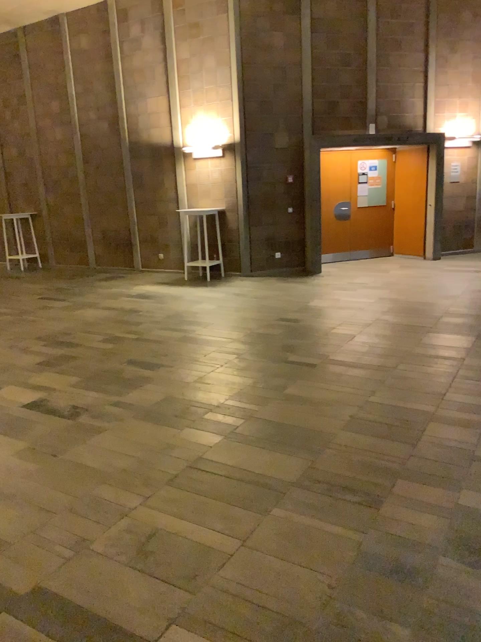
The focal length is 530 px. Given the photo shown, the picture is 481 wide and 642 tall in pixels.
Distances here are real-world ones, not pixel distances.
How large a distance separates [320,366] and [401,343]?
3.02 feet

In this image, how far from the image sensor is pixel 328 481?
2.75 meters

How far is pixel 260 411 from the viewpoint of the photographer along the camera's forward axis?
3643 millimetres

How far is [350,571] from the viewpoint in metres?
2.10

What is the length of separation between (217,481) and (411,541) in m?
1.00

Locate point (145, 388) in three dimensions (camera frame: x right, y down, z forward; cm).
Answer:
(-73, 58, 414)

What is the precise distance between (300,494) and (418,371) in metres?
1.97

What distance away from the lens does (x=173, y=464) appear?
2.98 meters

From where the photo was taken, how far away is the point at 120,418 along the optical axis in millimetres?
3611

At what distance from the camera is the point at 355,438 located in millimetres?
3195

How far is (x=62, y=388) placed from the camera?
4.24 meters

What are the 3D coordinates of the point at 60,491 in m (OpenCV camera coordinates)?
(-0.93, 0.92, 2.76)

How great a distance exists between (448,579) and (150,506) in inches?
53.4

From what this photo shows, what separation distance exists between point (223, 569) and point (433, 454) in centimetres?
143

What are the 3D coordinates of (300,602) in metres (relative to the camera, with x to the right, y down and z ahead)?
(0.23, 1.06, 1.97)

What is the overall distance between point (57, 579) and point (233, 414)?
1674mm

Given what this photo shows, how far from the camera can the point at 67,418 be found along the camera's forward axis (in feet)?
12.0

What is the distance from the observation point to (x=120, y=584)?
82.4 inches
